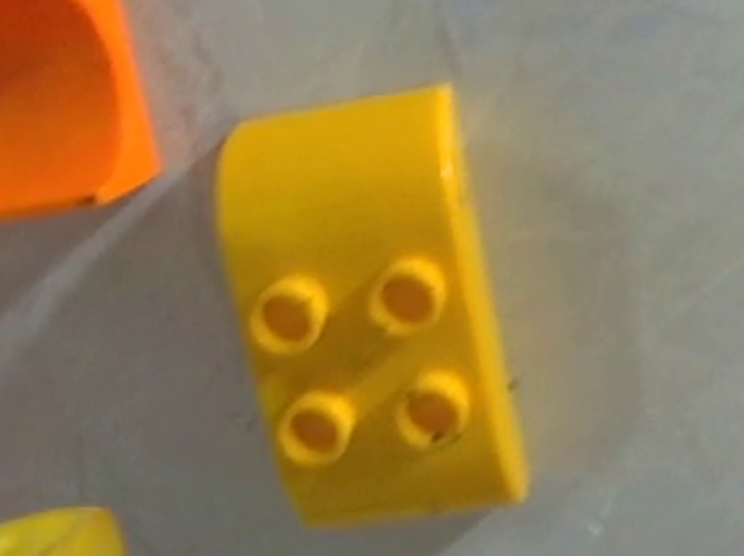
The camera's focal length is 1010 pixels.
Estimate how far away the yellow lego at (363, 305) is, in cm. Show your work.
True size ~ 5.8 cm
Edge pixels: (324, 109), (406, 515)
Size in pixels = sqrt((406 - 324)**2 + (515 - 109)**2) = 414 px
Depth = focal length * true size / size in pixels = 1010 * 5.8 / 414 = 14.1 cm
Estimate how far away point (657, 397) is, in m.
0.153
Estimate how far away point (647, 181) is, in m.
0.146
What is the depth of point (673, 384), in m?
0.153
